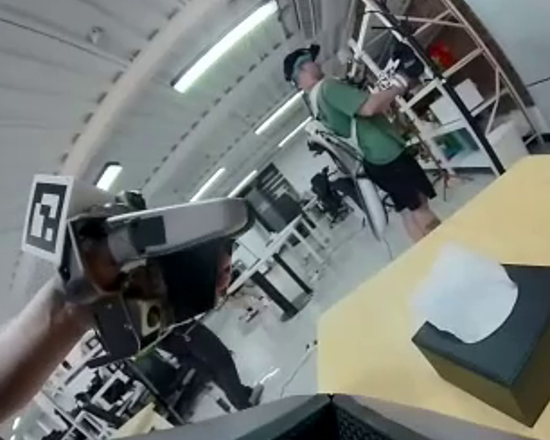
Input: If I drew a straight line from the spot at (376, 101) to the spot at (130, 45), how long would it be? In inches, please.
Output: 81.9 inches.
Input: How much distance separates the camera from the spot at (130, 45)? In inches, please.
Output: 81.7 inches.
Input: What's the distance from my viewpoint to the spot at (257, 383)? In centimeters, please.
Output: 228.5 centimeters.
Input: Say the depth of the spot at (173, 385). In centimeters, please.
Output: 302.0 centimeters.
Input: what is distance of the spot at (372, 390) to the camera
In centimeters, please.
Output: 28.8 centimeters.
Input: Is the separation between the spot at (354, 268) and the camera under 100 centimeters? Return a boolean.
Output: False
